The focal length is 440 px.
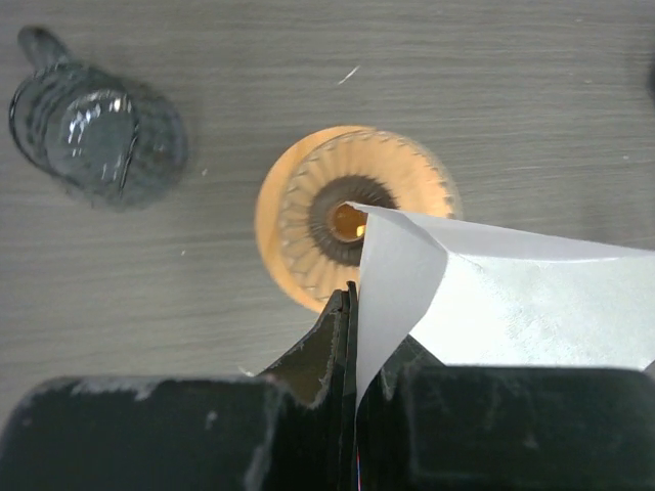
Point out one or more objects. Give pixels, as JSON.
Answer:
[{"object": "glass server", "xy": [93, 128]}, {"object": "clear ribbed dripper", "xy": [348, 209]}, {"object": "white paper coffee filter", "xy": [537, 302]}]

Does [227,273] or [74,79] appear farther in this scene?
[227,273]

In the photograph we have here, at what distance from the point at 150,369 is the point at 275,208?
0.735 ft

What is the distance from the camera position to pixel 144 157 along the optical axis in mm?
331

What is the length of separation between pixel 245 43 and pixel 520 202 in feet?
1.005

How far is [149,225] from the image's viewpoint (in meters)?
0.400

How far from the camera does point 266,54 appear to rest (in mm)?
407

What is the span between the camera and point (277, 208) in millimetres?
271

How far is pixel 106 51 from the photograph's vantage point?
0.393 m

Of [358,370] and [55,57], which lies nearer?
[358,370]

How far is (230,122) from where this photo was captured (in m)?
0.405

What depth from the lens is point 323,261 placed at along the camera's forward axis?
0.900 feet

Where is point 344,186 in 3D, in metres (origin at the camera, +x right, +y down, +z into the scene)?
(0.011, -0.037, 0.275)

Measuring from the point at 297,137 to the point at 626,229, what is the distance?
0.365m

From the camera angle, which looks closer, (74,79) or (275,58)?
(74,79)

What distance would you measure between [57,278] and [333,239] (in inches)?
10.28

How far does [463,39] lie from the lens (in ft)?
1.401

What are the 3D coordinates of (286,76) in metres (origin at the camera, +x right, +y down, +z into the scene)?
(-0.037, -0.155, 0.410)
